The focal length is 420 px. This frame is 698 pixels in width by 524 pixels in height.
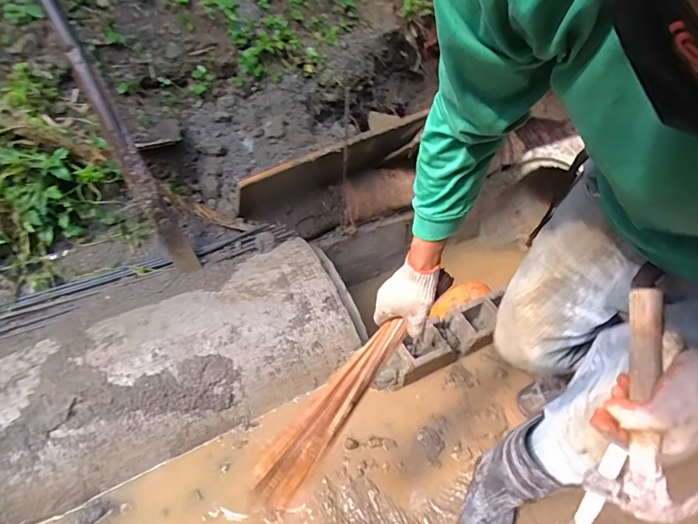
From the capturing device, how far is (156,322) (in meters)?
1.199

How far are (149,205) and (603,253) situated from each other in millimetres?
1160

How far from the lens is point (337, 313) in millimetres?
1246

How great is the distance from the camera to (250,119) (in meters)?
1.599

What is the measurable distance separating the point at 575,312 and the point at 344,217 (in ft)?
3.705

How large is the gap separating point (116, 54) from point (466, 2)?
1625 millimetres

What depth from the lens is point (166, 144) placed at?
1443 millimetres

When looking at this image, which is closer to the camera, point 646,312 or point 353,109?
point 646,312

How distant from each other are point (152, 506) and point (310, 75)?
1.469 meters

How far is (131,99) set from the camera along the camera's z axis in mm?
1504

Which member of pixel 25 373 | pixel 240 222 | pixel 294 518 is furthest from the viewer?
pixel 240 222

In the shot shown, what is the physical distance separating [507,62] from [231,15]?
1.574 metres

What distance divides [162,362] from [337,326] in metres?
0.485

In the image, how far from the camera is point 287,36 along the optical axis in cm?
157.4

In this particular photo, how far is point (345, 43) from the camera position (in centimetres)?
162.6

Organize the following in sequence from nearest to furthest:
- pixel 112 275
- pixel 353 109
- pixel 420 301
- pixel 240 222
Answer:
pixel 420 301 < pixel 112 275 < pixel 240 222 < pixel 353 109

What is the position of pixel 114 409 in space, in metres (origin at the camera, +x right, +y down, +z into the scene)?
(-0.594, 0.373, 1.063)

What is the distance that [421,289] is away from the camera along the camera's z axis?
0.636m

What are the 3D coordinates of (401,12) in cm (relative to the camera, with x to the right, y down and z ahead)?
(20.6, -98.3, 165.9)

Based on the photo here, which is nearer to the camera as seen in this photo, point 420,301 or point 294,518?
point 420,301

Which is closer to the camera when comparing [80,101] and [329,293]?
[329,293]

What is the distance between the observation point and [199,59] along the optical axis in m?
1.596

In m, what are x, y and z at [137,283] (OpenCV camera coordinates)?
(-0.651, 0.068, 1.293)
